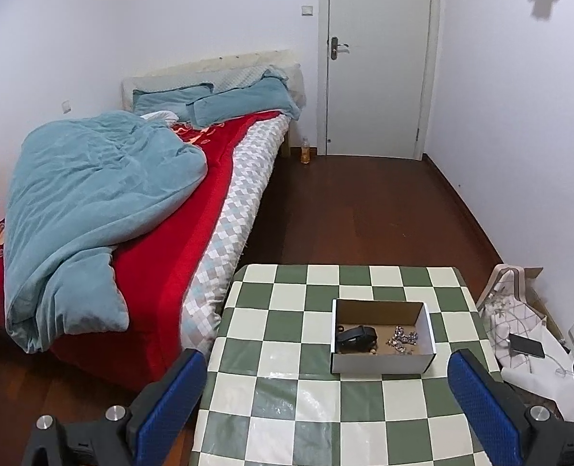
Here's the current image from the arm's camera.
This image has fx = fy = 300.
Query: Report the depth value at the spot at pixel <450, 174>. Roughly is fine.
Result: About 1839 mm.
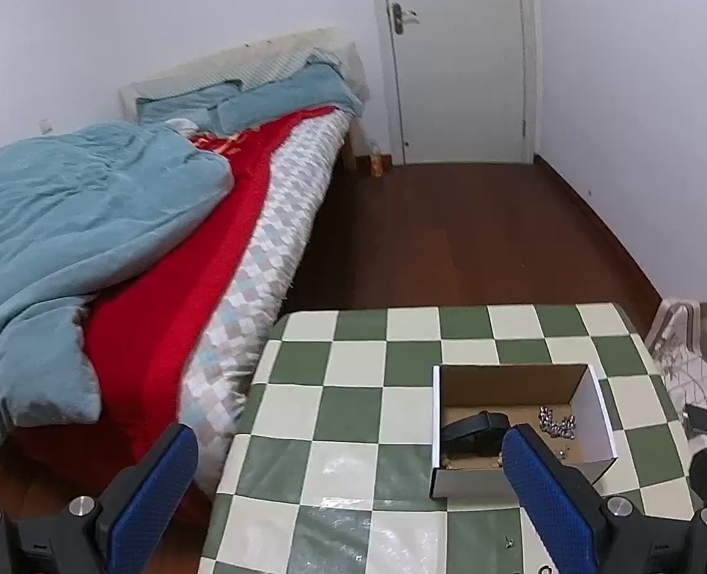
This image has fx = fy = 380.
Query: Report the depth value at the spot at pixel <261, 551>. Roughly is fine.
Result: About 293 mm.
